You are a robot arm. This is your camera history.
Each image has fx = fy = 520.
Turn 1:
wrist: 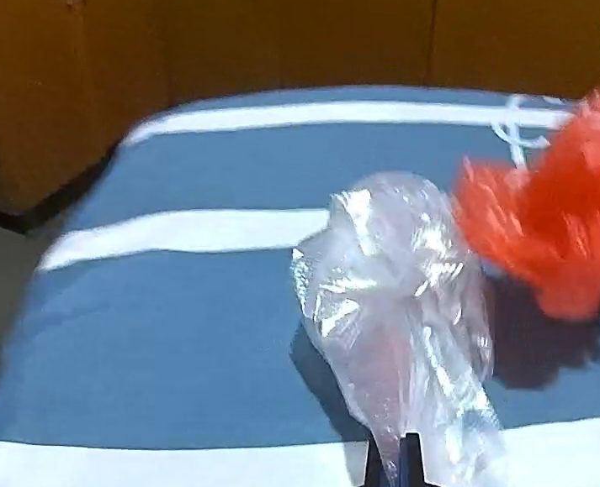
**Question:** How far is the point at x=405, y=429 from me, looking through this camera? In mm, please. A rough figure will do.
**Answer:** Around 128 millimetres

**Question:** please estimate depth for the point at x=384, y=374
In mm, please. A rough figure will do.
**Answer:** Around 134 millimetres

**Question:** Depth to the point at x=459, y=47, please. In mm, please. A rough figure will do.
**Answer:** Around 1039 millimetres

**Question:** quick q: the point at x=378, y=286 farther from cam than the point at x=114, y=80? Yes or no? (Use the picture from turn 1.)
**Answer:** No

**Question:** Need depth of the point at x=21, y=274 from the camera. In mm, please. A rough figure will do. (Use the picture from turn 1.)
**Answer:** Around 1102 millimetres

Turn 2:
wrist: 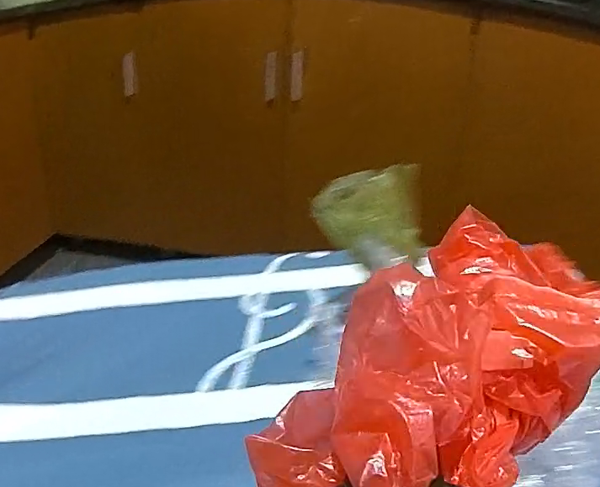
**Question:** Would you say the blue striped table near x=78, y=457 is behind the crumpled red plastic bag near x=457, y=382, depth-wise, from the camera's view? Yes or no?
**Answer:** Yes

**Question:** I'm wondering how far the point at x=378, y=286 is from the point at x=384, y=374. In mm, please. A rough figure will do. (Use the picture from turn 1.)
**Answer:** Around 25 millimetres

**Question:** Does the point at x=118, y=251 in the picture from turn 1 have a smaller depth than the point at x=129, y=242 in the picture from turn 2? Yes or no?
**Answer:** Yes

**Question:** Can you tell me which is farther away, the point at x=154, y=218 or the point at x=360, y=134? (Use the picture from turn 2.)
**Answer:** The point at x=154, y=218

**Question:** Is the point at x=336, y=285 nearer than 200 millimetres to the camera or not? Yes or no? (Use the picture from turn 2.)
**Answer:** No

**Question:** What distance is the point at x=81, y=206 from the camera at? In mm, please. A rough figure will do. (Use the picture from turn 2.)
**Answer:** Around 1417 millimetres

